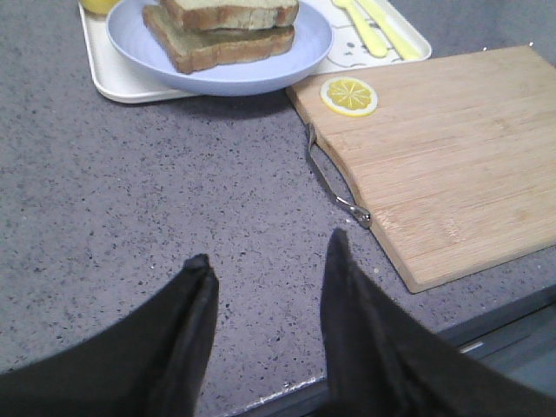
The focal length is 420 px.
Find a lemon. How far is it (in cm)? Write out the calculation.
Location: (346, 95)
Edges: (321, 91), (377, 101)
Apparent size = sqrt((377 - 321)^2 + (101 - 91)^2) = 57 px
Physical size: about 5.6 cm
Distance = focal length * physical size / apparent size = 420 * 5.6 / 57 = 41.3 cm
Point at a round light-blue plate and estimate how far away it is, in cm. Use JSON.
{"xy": [298, 60], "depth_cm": 45.1}
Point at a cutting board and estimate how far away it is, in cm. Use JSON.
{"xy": [450, 164], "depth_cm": 37.7}
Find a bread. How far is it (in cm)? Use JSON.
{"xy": [203, 15], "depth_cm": 37.2}
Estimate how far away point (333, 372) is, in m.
0.108
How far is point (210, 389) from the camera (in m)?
0.251
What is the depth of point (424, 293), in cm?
30.9
